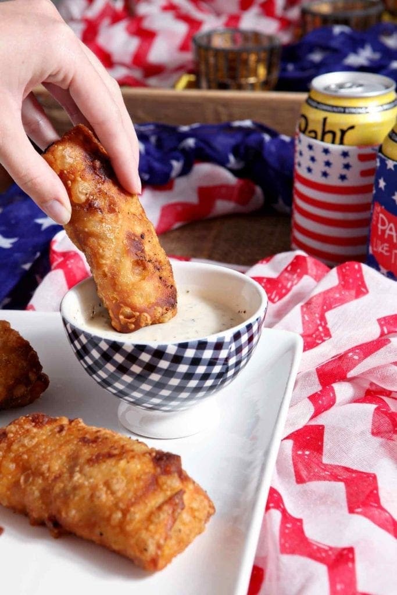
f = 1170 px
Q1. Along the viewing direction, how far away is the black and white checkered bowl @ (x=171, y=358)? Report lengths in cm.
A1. 57.8cm.

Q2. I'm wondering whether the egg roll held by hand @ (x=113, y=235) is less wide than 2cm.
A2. No.

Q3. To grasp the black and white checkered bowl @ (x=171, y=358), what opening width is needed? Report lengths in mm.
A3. 95mm.

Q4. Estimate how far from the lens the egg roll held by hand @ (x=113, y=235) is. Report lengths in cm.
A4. 60.0cm.

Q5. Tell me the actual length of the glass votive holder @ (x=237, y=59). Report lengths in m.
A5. 0.080m.

